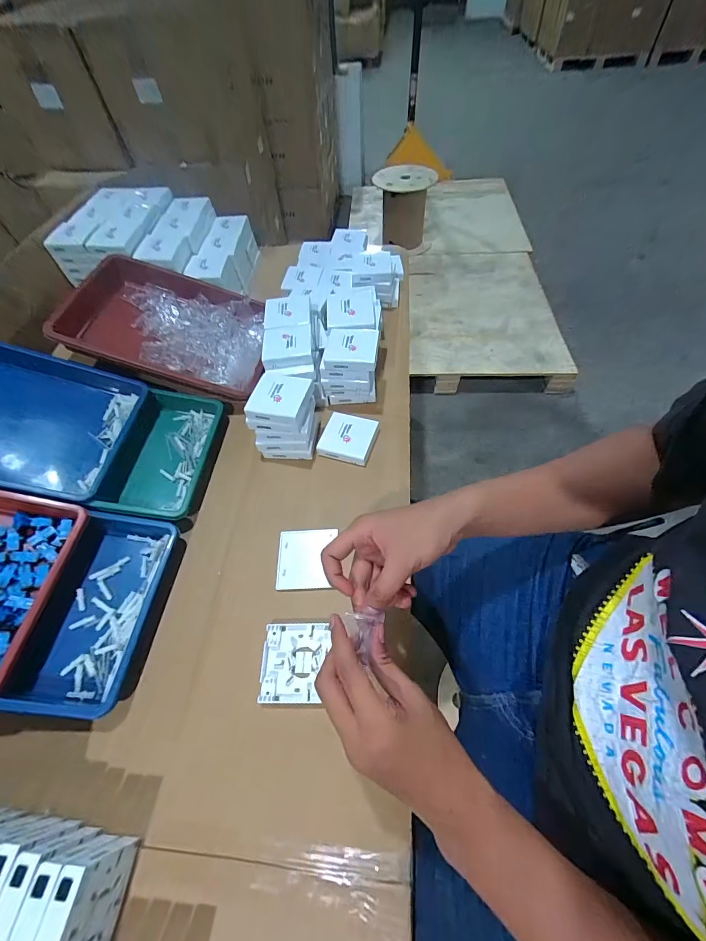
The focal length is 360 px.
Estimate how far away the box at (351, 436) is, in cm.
62.6
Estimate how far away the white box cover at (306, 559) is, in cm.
52.4
